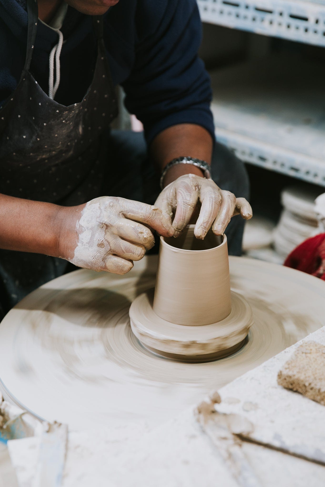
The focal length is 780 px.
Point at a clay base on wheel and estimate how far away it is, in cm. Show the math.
Pixel: (190, 335)
Edges: (132, 328), (247, 333)
Apparent size = sqrt((247 - 132)^2 + (333 - 328)^2) = 115 px
Actual size: about 14.5 cm
Distance from the camera = focal length * actual size / apparent size = 780 * 14.5 / 115 = 98.3 cm
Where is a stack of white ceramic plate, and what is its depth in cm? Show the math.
Pixel: (296, 218)
Edges: (283, 257), (308, 185)
Apparent size = sqrt((308 - 283)^2 + (257 - 185)^2) = 76 px
Actual size: about 16.2 cm
Distance from the camera = focal length * actual size / apparent size = 780 * 16.2 / 76 = 166.3 cm
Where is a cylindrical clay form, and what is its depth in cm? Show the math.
Pixel: (191, 303)
Edges: (187, 361), (193, 226)
Apparent size = sqrt((193 - 187)^2 + (361 - 226)^2) = 135 px
Actual size: about 17.1 cm
Distance from the camera = focal length * actual size / apparent size = 780 * 17.1 / 135 = 98.8 cm
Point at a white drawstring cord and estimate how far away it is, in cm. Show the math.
Pixel: (57, 66)
Edges: (51, 99), (59, 30)
Apparent size = sqrt((59 - 51)^2 + (99 - 30)^2) = 69 px
Actual size: about 10.0 cm
Distance from the camera = focal length * actual size / apparent size = 780 * 10.0 / 69 = 113.0 cm
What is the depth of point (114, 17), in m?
1.19
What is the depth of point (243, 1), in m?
1.44
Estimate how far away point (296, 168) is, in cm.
151.4
